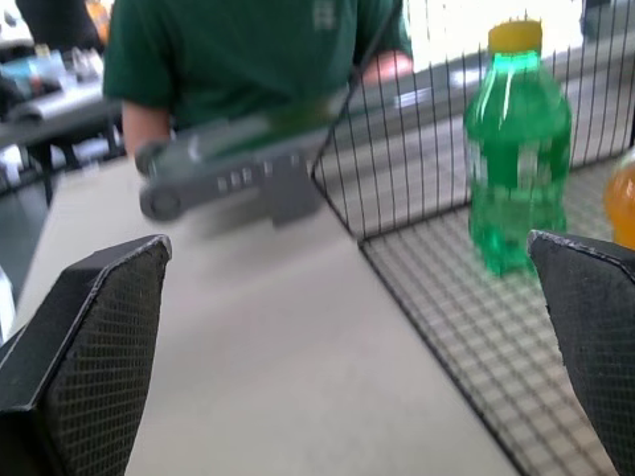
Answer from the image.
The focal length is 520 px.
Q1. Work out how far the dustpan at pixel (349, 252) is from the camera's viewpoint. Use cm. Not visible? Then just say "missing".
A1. missing

Q2. Give the pixel coordinates of the green shirt. Not visible? Then just say "missing".
A2. (255, 23)

Q3. Can you estimate how far the surface at (143, 49) is from the surface at (115, 314) in cm?
A3. 81.1 cm.

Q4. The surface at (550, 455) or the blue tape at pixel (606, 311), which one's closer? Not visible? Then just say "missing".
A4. missing

Q5. Give the 3D distance separating the surface at (629, 325) and the surface at (541, 188). Use cm.
A5. 23.9 cm.

